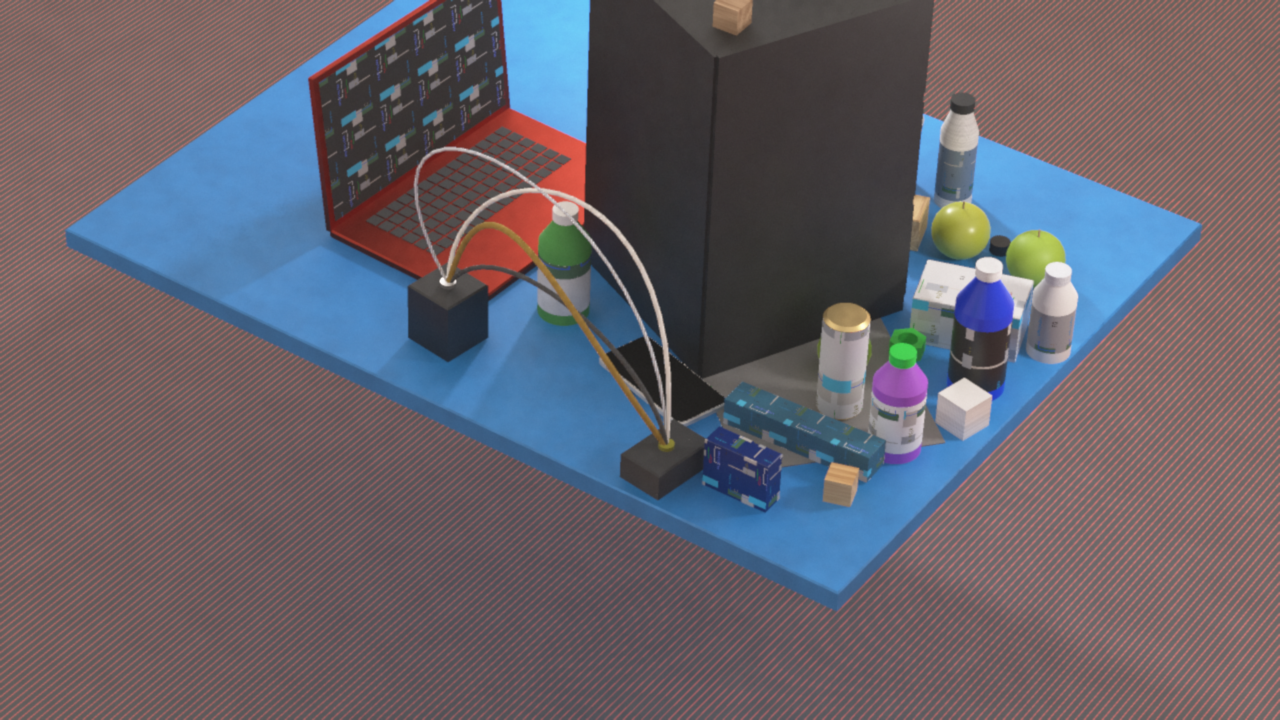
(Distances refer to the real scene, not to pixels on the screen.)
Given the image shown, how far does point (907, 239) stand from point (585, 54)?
26.32 inches

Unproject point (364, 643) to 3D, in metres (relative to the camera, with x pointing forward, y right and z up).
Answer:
(4.638, -0.364, -0.374)

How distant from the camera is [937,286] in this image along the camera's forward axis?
4.106 m

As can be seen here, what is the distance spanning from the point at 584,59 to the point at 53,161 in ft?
4.059

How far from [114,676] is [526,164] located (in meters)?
0.876

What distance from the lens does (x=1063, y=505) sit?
4904 mm

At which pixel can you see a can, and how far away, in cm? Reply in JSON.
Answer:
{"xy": [843, 361], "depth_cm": 394.8}

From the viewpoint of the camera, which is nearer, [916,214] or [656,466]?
[656,466]

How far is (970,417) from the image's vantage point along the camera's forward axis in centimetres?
397.2

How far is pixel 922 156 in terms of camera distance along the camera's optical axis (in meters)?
4.429

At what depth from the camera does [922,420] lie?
12.892 feet

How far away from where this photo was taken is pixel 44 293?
521.4cm

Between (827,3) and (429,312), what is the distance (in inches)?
23.13

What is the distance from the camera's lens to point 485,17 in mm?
4362

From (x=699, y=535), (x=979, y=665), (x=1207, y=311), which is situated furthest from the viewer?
(x=1207, y=311)

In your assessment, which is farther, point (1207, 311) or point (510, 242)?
point (1207, 311)

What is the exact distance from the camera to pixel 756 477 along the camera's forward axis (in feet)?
12.644

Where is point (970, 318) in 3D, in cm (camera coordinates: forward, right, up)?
(397.2, 37.4, 4.7)

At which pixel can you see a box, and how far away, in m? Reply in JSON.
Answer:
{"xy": [742, 469], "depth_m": 3.860}
